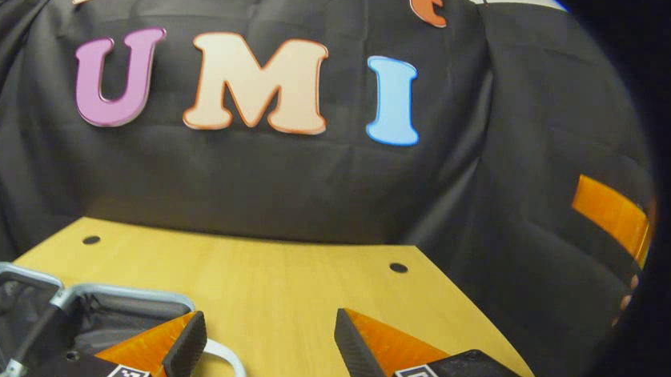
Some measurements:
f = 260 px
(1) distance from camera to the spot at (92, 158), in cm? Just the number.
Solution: 45.8
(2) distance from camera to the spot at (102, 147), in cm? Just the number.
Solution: 46.1
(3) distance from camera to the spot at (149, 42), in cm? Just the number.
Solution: 40.8
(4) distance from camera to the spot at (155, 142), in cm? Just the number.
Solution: 50.8
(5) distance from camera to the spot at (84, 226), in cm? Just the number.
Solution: 46.2
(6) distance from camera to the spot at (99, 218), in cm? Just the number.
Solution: 51.6
